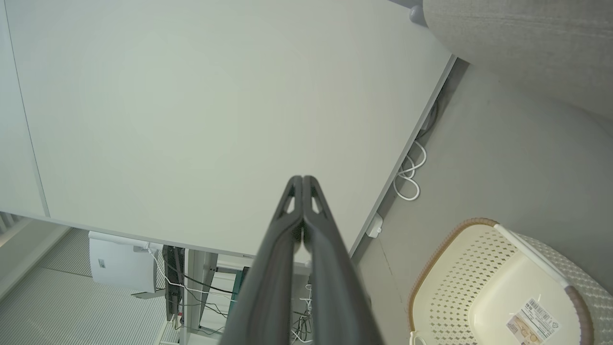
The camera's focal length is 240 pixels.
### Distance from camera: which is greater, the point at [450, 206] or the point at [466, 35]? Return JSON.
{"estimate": "point at [450, 206]"}

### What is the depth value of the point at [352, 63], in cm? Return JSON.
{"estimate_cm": 64.1}

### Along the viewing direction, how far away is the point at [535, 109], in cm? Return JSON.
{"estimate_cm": 47.3}

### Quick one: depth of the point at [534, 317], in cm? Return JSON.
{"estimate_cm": 38.1}

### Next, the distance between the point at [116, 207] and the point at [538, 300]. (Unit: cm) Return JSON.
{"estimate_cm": 116.4}

